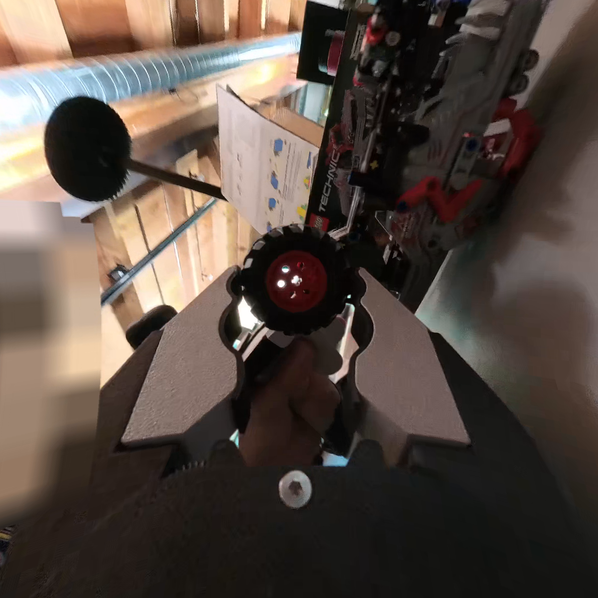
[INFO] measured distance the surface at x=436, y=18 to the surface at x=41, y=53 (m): 3.040
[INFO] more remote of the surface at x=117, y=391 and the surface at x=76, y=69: surface at x=76, y=69
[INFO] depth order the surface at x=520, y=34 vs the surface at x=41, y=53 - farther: surface at x=41, y=53
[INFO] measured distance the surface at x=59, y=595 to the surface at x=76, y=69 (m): 2.586
